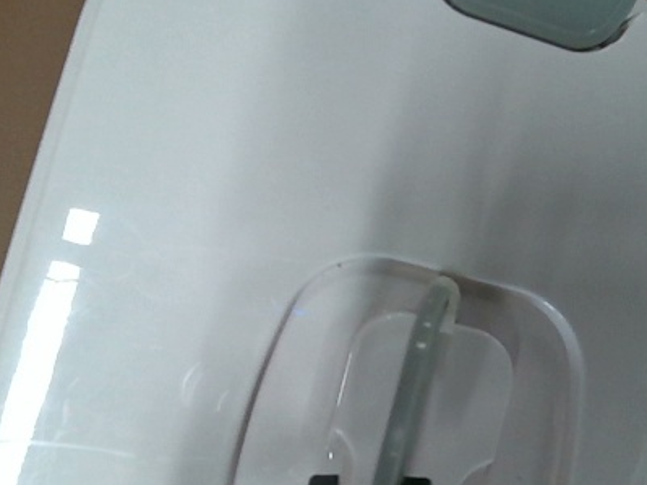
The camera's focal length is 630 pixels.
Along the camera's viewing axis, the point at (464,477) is 0.207 m out.
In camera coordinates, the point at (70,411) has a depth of 0.195 m.
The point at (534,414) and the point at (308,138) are 0.122 m apart.
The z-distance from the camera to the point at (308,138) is 0.213 m.
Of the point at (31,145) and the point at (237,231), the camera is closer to the point at (237,231).
